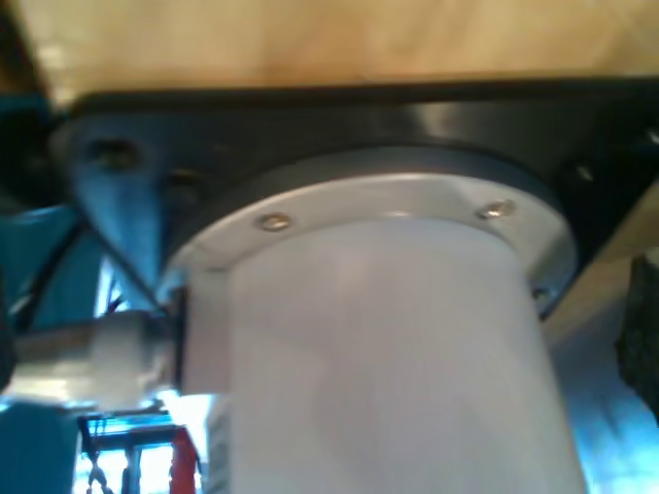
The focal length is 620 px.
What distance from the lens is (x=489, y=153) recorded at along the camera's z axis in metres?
0.15

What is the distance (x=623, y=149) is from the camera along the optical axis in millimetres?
158

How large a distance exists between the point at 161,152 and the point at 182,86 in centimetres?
1.6

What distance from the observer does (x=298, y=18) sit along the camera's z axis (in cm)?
11.8

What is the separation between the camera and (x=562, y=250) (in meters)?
0.18

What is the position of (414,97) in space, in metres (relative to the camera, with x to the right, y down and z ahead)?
(0.019, -0.033, 0.134)

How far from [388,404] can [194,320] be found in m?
0.05

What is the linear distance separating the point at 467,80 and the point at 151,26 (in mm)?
66

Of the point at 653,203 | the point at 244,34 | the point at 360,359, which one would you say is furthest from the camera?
the point at 653,203

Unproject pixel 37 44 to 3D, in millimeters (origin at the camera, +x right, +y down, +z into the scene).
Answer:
(-54, -39, 119)

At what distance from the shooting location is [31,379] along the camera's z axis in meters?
0.16

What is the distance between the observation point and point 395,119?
5.37 inches

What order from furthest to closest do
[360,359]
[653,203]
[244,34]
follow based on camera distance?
1. [653,203]
2. [360,359]
3. [244,34]

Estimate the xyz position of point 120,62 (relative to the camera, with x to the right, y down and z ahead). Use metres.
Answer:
(-0.040, -0.037, 0.124)

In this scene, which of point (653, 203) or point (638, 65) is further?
point (653, 203)

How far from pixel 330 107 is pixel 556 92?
0.166ft

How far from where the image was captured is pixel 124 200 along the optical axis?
0.495ft

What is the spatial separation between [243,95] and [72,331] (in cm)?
7.6

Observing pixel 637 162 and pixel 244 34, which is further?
pixel 637 162

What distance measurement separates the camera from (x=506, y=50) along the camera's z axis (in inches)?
5.14

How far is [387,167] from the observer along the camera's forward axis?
0.14 metres

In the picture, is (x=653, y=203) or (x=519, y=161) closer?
(x=519, y=161)
